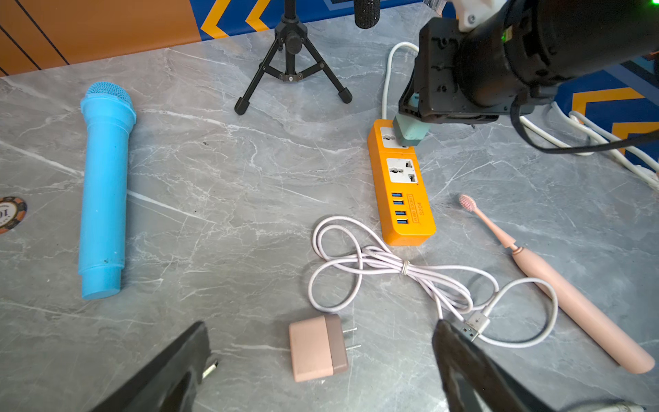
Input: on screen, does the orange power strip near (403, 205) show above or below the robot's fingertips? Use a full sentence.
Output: The orange power strip near (403, 205) appears above the robot's fingertips in the photo.
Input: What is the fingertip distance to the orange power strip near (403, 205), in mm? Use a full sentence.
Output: The distance separating the orange power strip near (403, 205) from the fingertips is 194 mm.
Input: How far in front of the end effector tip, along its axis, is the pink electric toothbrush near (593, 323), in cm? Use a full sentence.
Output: The fingertips would draw even with the pink electric toothbrush near (593, 323) after a forward move of 9.6 cm.
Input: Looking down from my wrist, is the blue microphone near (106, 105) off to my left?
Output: Yes
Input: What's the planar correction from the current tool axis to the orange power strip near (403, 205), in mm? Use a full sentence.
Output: In the gripper's frame, pointing the fingers straight at the orange power strip near (403, 205) calls for a shift of 91 mm right and 33 mm down.
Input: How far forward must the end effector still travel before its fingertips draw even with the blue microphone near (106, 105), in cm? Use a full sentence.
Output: Counting only the direction the gripper points, the blue microphone near (106, 105) is ahead of the jaw tips by 21.4 cm.
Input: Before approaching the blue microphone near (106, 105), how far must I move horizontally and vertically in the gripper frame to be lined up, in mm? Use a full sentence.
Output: The sideways and vertical offset from the gripper's axis to the blue microphone near (106, 105) is 241 mm left and 61 mm up.
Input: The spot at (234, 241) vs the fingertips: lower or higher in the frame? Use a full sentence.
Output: The spot at (234, 241) is higher in the frame.
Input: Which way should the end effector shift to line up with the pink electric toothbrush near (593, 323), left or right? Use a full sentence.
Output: Horizontally, the pink electric toothbrush near (593, 323) is offset from the gripper to the right.
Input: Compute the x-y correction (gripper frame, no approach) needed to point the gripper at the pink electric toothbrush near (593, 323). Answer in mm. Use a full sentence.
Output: To line the gripper up with the pink electric toothbrush near (593, 323) in its own frame, it should move 279 mm right and 124 mm down.
